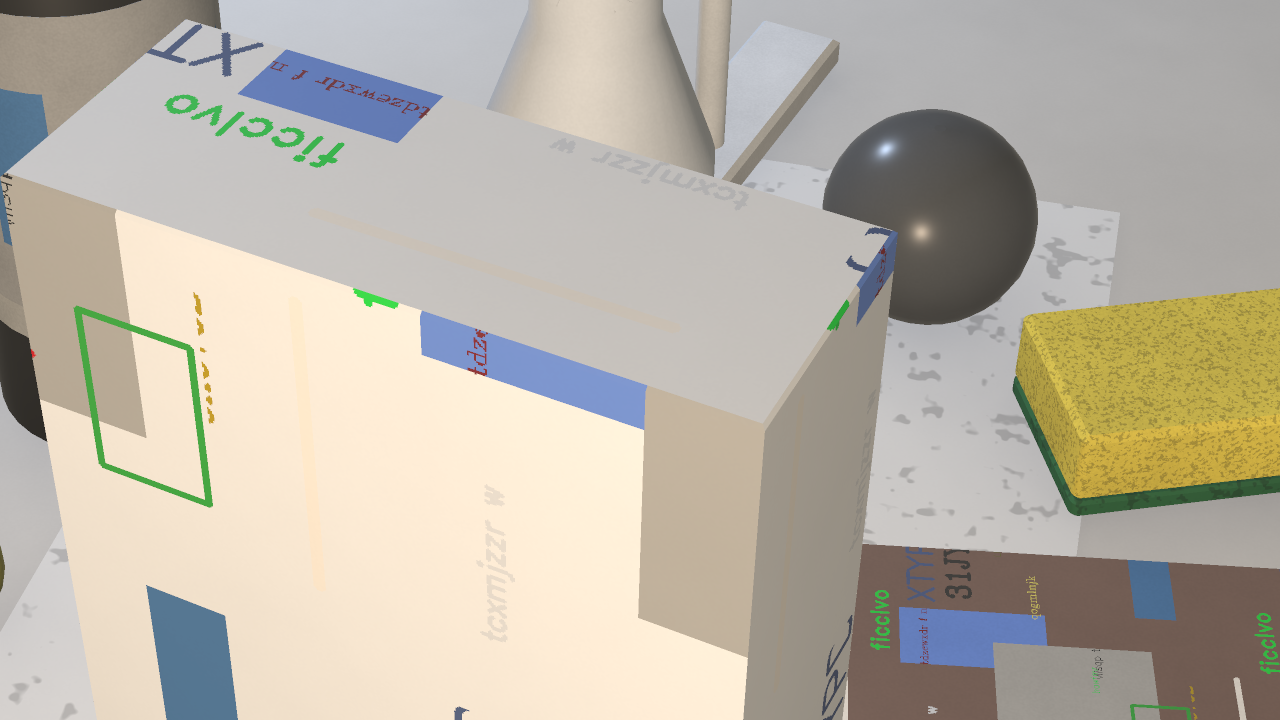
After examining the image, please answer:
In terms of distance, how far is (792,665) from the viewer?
19.19 inches

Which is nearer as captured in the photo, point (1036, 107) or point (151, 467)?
point (151, 467)

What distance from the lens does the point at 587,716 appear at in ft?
1.588

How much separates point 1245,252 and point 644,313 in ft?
1.383

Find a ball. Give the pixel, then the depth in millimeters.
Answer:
(940, 210), 729 millimeters

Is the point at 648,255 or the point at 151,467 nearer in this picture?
the point at 648,255

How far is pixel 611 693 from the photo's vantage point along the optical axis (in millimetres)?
477

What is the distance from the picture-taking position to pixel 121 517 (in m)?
0.515

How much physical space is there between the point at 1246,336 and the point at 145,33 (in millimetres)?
329

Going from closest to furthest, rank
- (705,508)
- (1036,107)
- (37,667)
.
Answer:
(705,508) < (37,667) < (1036,107)

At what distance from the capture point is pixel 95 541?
1.719ft

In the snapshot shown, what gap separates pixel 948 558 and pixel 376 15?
36.2 cm

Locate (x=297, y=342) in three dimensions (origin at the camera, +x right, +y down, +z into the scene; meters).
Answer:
(-0.064, -0.003, 0.457)

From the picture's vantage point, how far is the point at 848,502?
0.489 m

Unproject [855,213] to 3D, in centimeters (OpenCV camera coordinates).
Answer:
(6.5, -4.4, 74.0)

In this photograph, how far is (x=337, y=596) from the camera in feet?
1.632

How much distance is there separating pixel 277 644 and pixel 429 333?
0.354 ft

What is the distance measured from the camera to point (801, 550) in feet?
1.527
